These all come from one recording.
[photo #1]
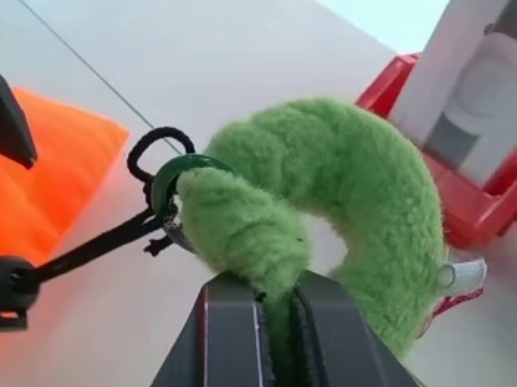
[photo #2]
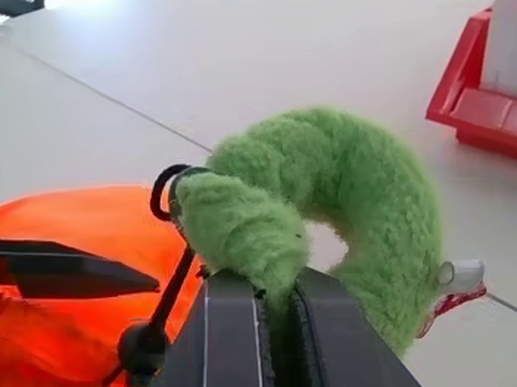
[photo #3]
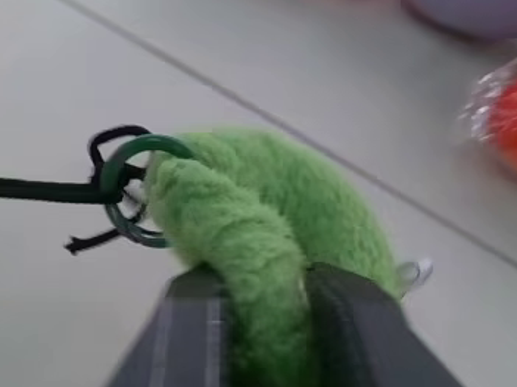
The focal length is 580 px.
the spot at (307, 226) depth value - 11 cm
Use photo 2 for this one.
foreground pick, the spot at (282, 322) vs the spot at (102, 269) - the spot at (282, 322)
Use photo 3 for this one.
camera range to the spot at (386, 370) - 6 cm
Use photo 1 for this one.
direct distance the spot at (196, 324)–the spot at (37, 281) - 12 cm
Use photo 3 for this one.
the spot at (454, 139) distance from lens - 28 cm
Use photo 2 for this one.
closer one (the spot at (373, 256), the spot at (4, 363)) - the spot at (373, 256)
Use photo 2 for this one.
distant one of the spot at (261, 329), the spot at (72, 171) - the spot at (72, 171)
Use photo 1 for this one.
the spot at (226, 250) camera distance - 9 cm
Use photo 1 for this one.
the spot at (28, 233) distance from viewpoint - 24 cm
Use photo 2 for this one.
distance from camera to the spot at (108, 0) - 75 cm
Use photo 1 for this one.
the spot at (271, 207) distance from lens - 10 cm
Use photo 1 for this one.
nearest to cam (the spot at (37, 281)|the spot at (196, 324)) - the spot at (196, 324)
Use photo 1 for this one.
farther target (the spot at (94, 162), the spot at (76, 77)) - the spot at (76, 77)
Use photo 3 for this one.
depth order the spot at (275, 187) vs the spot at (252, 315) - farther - the spot at (275, 187)
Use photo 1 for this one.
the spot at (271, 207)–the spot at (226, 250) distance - 1 cm
